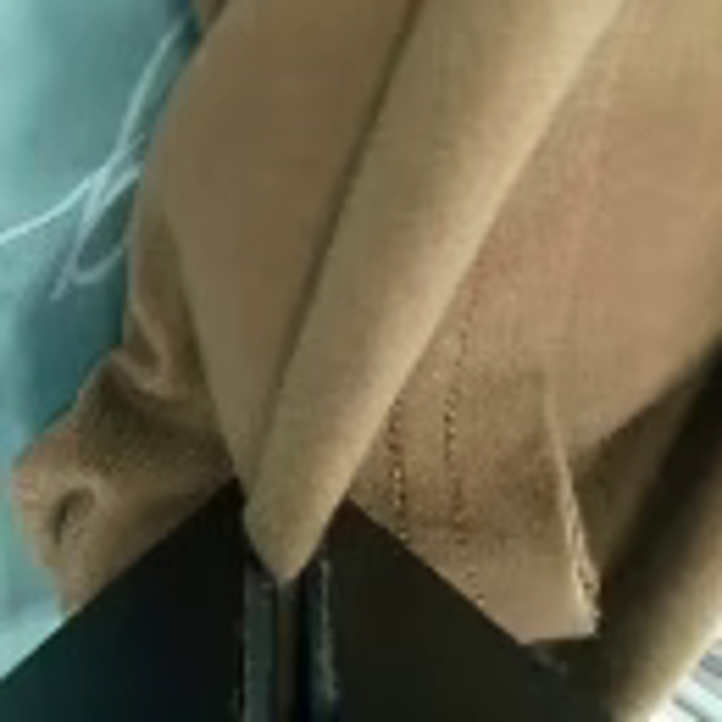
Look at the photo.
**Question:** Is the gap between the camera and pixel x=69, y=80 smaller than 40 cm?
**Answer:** yes

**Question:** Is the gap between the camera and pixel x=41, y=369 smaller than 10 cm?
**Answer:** no

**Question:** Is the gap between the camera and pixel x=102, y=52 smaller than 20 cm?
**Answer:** yes

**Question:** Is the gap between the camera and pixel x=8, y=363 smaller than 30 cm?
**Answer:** yes

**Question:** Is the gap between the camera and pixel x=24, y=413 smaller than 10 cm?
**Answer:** no

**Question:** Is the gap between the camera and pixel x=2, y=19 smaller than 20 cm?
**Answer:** yes

